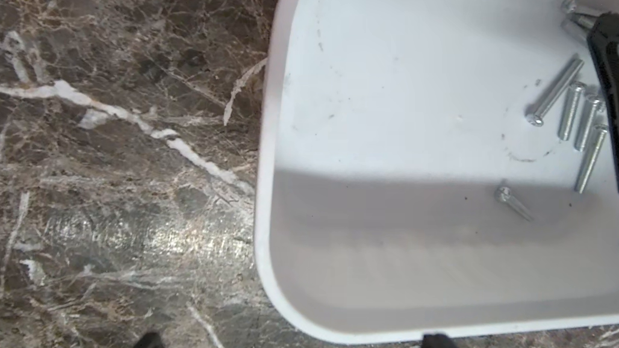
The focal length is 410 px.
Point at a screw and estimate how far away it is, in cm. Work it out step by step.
Position in the image: (535, 117)
Edge pixels: (531, 123), (581, 58)
Size in the image = sqrt((581 - 531)**2 + (123 - 58)**2) = 82 px
Real size ~ 4.3 cm
Distance = focal length * real size / size in the image = 410 * 4.3 / 82 = 21.5 cm
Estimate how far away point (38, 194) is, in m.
0.184
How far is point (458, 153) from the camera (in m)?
0.224
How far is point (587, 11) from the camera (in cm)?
21.2
